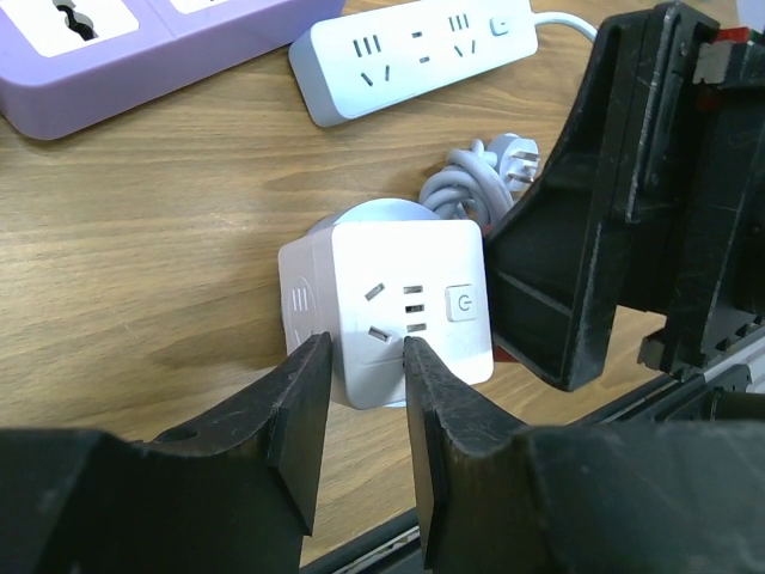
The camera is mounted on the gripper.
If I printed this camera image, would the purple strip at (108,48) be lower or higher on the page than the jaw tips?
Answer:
The purple strip at (108,48) is higher in the camera image.
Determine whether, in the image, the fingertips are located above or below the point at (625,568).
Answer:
In the image, the fingertips are above the point at (625,568).
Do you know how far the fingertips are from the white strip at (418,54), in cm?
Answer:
roughly 16.9 cm
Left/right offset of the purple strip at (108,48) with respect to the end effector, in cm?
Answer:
8.6 cm to the left or so.
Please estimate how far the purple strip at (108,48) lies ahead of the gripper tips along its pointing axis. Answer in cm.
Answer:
Something like 7.9 cm.
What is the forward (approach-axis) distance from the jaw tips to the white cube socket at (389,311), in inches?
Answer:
Looks like 0.3 in.
